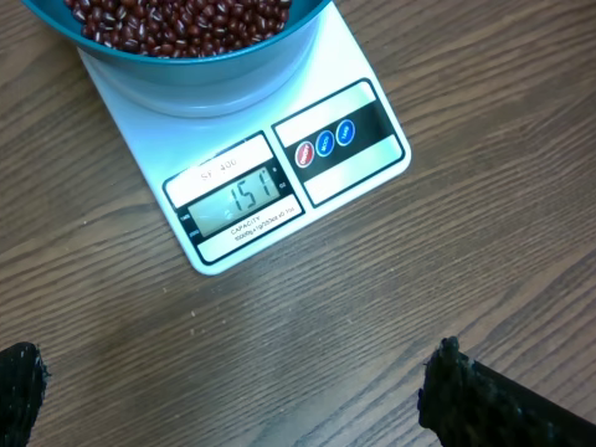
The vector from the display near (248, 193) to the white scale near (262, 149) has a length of 0.03 metres.
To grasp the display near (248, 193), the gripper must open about 0.02 metres.
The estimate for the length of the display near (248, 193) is 0.05 metres.
